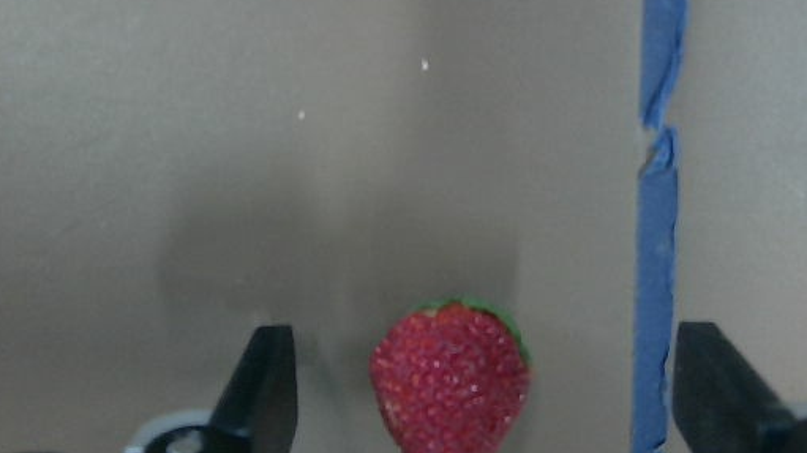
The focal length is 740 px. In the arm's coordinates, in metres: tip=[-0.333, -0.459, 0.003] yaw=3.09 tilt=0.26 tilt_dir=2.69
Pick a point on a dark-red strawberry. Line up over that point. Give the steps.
Dark-red strawberry: pixel (452, 368)
Spot straight below the gripper: (484, 354)
Error right in the image: about -0.010 m
Error up in the image: about 0.006 m
Image right, in the arm's axes = (cos(yaw), sin(yaw)) = (cos(3.09), sin(3.09)) = (-0.999, 0.052)
Image up, in the arm's axes = (-sin(yaw), cos(yaw)) = (-0.052, -0.999)
Move = error right * image right + error up * image up = -0.010 * (-0.999, 0.052) + 0.006 * (-0.052, -0.999) = (0.010, -0.007) m
Target = tip + move = (-0.333, -0.459) + (0.010, -0.007) = (-0.323, -0.466) m
Length of the move = sqrt(0.010^2 + (-0.007)^2) = 0.012 m
Already lined up (within 0.02 m)? 0.012 < 0.02, so yes
